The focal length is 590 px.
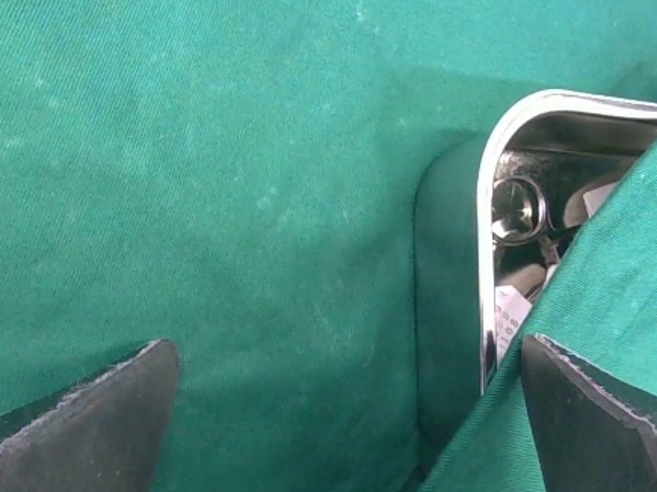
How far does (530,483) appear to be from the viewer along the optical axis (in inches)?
5.73

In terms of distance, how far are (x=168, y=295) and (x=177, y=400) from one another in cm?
2.8

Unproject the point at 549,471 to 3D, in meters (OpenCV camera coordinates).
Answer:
(0.048, 0.049, 0.123)

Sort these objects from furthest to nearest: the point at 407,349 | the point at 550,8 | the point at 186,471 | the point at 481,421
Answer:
1. the point at 550,8
2. the point at 407,349
3. the point at 186,471
4. the point at 481,421

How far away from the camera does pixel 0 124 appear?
0.483 ft

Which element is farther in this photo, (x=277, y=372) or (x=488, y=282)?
(x=277, y=372)

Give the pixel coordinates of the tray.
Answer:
[493,186]

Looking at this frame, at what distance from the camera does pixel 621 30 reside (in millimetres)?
224

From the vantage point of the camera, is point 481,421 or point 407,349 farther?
point 407,349

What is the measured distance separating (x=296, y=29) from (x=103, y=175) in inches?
2.72

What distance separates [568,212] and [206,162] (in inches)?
4.87

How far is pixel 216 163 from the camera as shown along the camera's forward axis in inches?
6.53

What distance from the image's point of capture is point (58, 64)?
0.498 feet

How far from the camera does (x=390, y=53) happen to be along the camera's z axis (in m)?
0.186

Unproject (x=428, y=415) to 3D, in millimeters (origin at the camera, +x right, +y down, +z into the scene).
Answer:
(31, 53, 181)

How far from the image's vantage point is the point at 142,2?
15.9 centimetres

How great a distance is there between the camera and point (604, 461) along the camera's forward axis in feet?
0.305

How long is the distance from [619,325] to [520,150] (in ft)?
0.217
